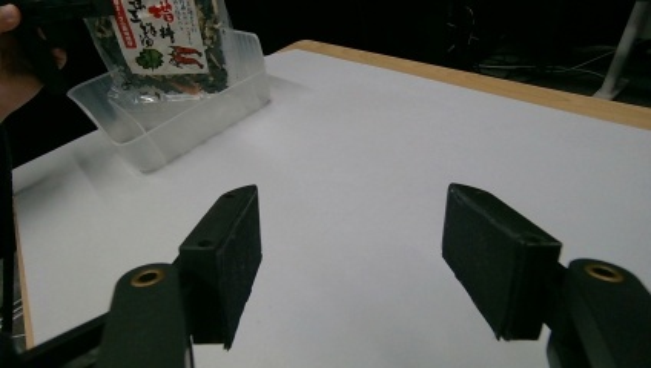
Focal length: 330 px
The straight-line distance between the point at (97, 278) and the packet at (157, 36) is 27.6 centimeters.
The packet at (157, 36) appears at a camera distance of 39.1 centimeters.
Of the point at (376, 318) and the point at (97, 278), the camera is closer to the point at (376, 318).
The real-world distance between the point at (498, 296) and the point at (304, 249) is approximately 21.7 centimeters.
